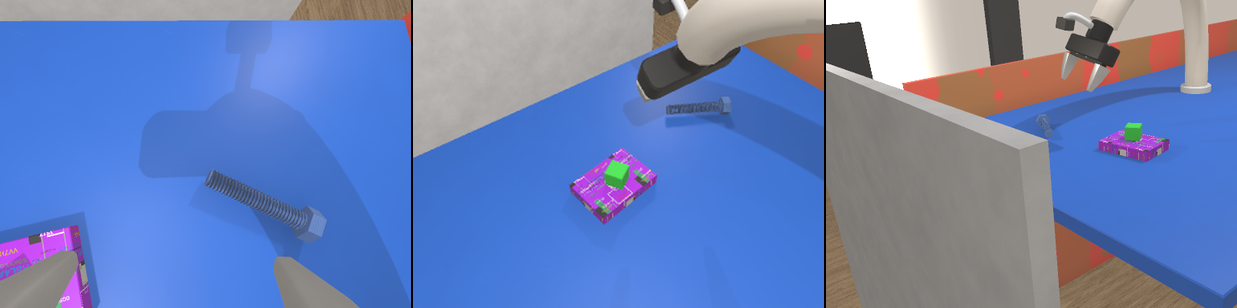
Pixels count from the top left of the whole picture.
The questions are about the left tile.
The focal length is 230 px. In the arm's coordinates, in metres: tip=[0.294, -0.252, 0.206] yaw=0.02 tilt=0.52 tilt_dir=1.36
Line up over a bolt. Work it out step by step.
Bolt: at (301, 220)
Where the gripper would land: (171, 233)
Offset right in the image ≈ 0.129 m
Offset up in the image ≈ 0.016 m
Image right, in the arm's axes = (cos(yaw), sin(yaw)) = (cos(0.02), sin(0.02)) = (1.000, 0.020)
Image up, in the arm's axes = (-sin(yaw), cos(yaw)) = (-0.020, 1.000)
Move = offset right × image right + offset up × image up = 0.129 × (1.000, 0.020) + 0.016 × (-0.020, 1.000) = (0.129, 0.019) m
Goal = tip + move = (0.294, -0.252) + (0.129, 0.019) = (0.423, -0.233) m
Distance to move = √(0.129² + 0.019²) = 0.130 m
Lined up before moving (within 0.02 m)? 0.130 ≥ 0.02, so no
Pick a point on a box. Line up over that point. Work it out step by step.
Box: at (21, 256)
Where the gripper would land: (171, 233)
Offset right in the image ≈ -0.126 m
Offset up in the image ≈ -0.018 m
Image right, in the arm's axes = (cos(yaw), sin(yaw)) = (cos(0.02), sin(0.02)) = (1.000, 0.020)
Image up, in the arm's axes = (-sin(yaw), cos(yaw)) = (-0.020, 1.000)
Move = offset right × image right + offset up × image up = -0.126 × (1.000, 0.020) + (-0.018) × (-0.020, 1.000) = (-0.126, -0.021) m
Goal = tip + move = (0.294, -0.252) + (-0.126, -0.021) = (0.168, -0.273) m
Distance to move = √((-0.126)² + (-0.021)²) = 0.128 m
Lined up before moving (within 0.02 m)? 0.128 ≥ 0.02, so no
